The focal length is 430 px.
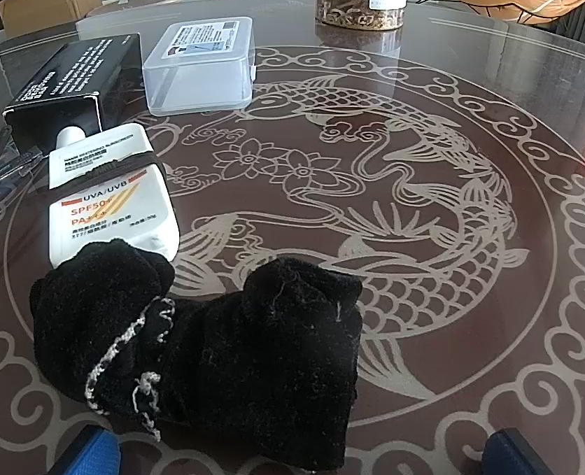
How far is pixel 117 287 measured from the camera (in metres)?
0.10

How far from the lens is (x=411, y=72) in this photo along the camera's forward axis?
0.29 metres

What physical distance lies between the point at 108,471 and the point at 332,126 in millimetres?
191

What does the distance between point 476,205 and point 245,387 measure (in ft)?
0.46

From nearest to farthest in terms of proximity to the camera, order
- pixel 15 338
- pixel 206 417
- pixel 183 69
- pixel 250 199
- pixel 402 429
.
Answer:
pixel 206 417
pixel 402 429
pixel 15 338
pixel 250 199
pixel 183 69

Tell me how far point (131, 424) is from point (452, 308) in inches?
4.45

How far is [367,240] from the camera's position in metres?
0.17

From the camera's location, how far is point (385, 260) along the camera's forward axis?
15.8 cm

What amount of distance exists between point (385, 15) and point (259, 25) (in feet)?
0.37

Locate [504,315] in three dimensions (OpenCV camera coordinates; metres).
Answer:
(0.076, 0.026, 0.140)

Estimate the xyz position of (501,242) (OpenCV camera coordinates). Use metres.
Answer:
(0.087, 0.000, 0.166)

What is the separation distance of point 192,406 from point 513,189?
0.18 metres

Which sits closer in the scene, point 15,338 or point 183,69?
point 15,338

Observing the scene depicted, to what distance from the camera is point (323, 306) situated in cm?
9.4

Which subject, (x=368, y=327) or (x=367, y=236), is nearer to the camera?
(x=368, y=327)

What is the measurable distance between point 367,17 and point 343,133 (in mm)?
194

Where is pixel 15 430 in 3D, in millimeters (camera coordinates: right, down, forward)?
(-92, 59, 110)

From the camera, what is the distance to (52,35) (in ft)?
1.43

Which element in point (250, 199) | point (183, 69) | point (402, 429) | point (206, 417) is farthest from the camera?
point (183, 69)

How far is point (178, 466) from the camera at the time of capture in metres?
0.10

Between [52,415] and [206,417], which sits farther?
[52,415]

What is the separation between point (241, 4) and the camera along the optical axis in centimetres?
43.3

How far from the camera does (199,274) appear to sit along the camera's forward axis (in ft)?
0.51
